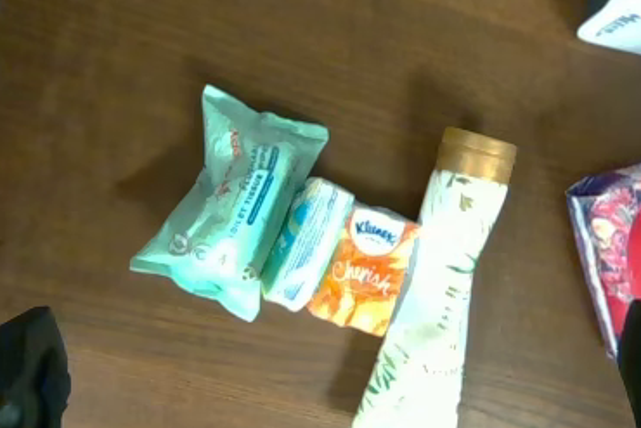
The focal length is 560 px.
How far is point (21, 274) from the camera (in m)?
0.346
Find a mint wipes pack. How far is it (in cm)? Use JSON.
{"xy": [208, 248], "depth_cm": 31.9}
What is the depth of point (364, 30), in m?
0.387
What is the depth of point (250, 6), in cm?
37.7
